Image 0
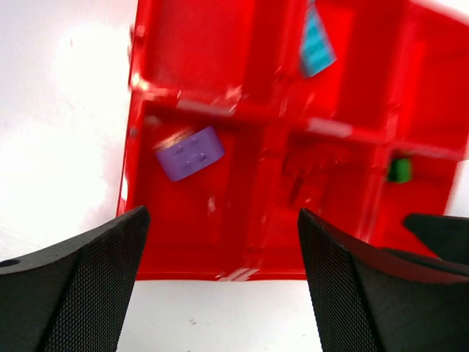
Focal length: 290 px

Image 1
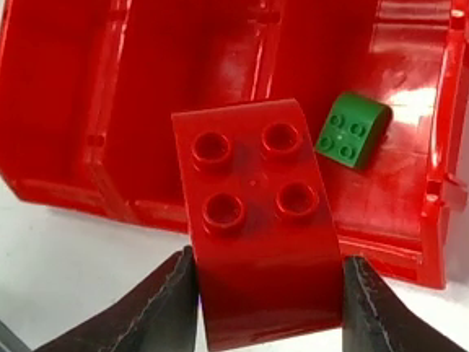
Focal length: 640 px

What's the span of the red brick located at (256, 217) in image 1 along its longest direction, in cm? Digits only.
5.7
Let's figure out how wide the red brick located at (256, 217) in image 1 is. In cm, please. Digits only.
3.2
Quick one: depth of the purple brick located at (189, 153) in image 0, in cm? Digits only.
26.7
